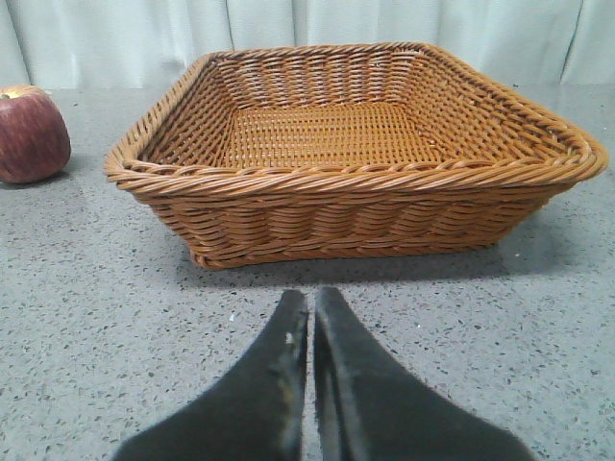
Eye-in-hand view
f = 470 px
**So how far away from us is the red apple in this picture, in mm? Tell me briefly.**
Approximately 343 mm.

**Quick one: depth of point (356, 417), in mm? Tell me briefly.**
It's roughly 60 mm from the lens.

